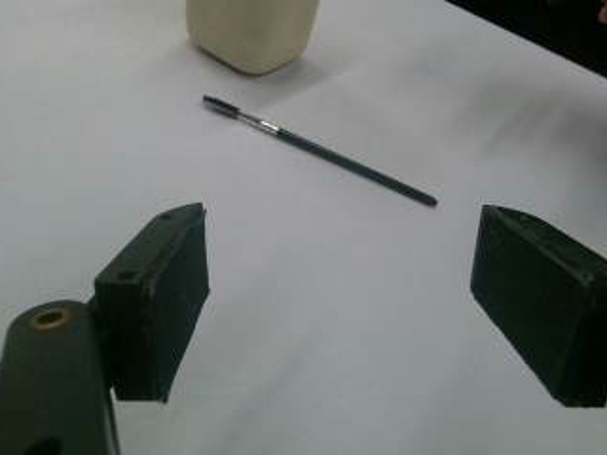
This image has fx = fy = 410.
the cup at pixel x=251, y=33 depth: 28.7 centimetres
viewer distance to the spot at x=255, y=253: 21.6 centimetres
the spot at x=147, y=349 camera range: 7.3 centimetres
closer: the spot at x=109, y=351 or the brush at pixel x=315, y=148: the spot at x=109, y=351
